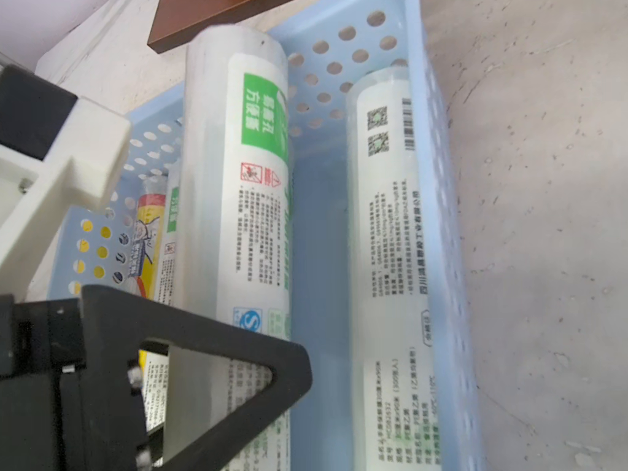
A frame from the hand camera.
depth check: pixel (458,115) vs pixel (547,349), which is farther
pixel (458,115)
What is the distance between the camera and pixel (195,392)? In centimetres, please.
13.6 cm
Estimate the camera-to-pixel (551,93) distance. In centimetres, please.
22.0 cm
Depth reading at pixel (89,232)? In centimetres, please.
29.0 cm
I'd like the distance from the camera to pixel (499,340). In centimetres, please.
19.4 cm
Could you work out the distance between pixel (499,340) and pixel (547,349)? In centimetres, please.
1.9 cm
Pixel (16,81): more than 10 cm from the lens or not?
yes
